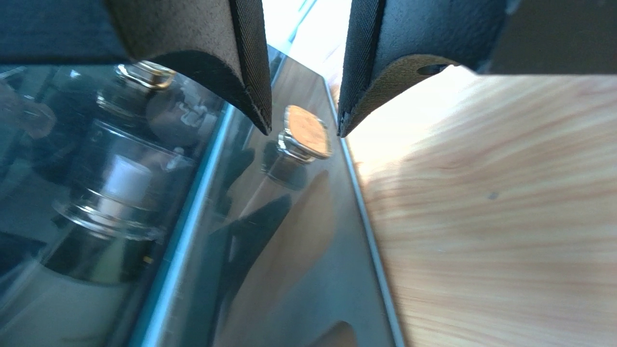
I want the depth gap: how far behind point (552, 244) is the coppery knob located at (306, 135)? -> 7 cm
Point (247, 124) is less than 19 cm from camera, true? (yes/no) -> yes
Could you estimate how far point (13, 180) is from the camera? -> 11 cm
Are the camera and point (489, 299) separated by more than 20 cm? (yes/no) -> no
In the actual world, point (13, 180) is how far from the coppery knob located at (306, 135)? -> 11 cm
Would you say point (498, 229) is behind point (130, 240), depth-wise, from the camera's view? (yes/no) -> no
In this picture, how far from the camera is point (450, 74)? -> 15 cm
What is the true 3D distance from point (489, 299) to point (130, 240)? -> 13 cm
